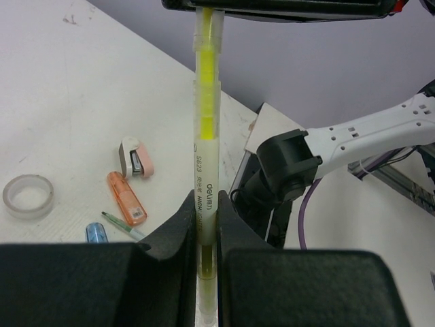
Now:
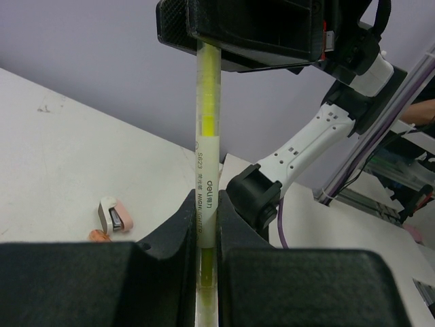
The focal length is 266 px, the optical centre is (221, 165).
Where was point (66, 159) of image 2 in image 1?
[90, 84]
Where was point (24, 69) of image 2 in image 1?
out of view
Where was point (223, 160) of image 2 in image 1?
[259, 109]
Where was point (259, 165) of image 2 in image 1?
[306, 133]
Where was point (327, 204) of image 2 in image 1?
[361, 178]
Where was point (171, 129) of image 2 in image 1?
hidden
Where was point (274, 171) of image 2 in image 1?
[321, 145]
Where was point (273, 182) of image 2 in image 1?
[314, 155]
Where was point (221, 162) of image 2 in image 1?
[256, 111]
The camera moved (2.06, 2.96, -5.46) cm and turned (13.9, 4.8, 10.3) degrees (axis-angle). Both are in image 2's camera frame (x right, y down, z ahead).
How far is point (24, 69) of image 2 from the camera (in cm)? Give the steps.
In image 1: out of view, so can't triangulate
Estimated depth ≈ 71.2 cm
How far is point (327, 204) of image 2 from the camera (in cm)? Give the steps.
In image 1: (361, 178)
Lens distortion: small
Corrected for the turn = (361, 178) rotated by (-13.9, -4.8, -10.3) degrees = (343, 219)
Disparity in x = 343 - 327 = 16 px
Pixels from centre = 343 - 221 = 122 px
Depth = (focal length × move right - pixels from centre × move ahead) / disparity = (266 × 2.06 - 122 × (-5.46)) / 16 = (547.96 - (-666.12)) / 16 = 1214.08 / 16 = 75.9 cm
